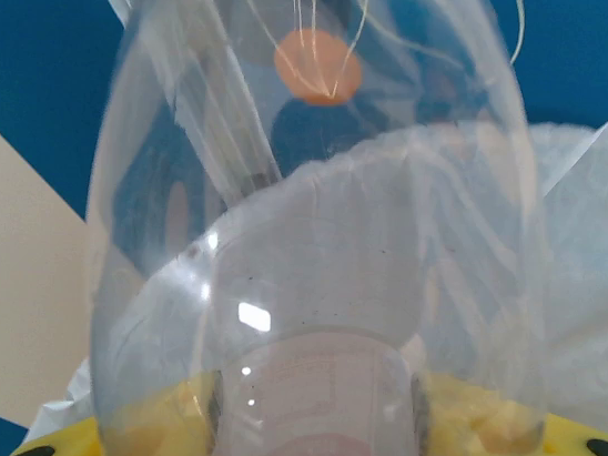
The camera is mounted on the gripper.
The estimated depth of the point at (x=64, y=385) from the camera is 26.3 centimetres.
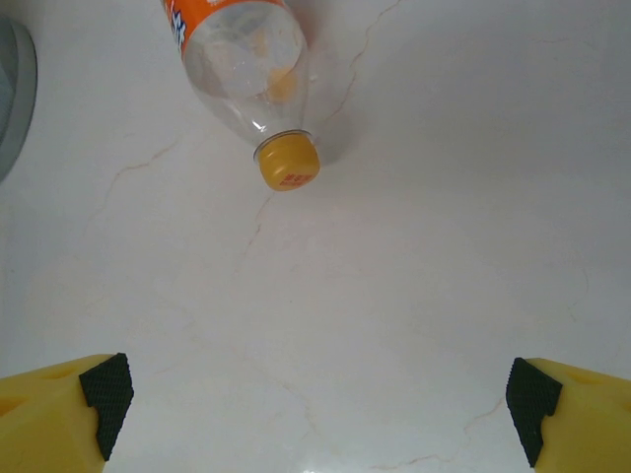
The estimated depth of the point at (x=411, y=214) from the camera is 20.2 centimetres.
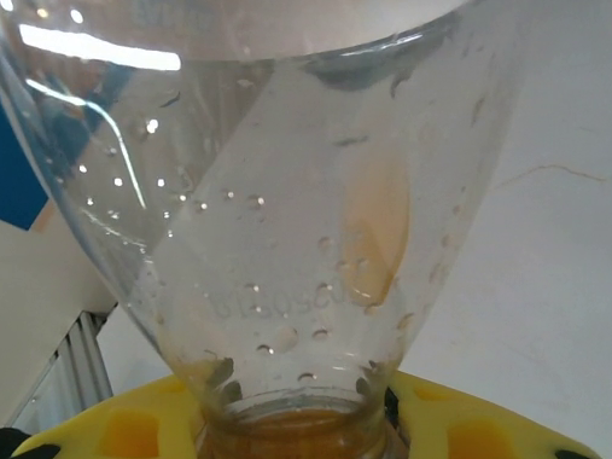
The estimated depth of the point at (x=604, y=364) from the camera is 24.0 centimetres.
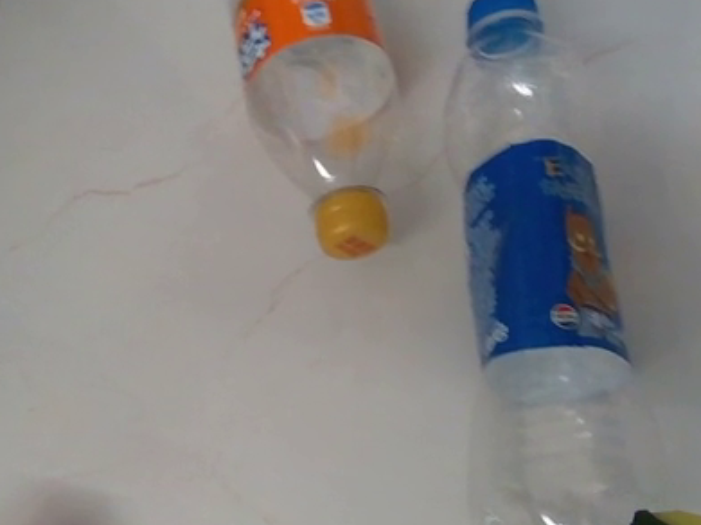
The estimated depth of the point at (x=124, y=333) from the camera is 35.4 centimetres.
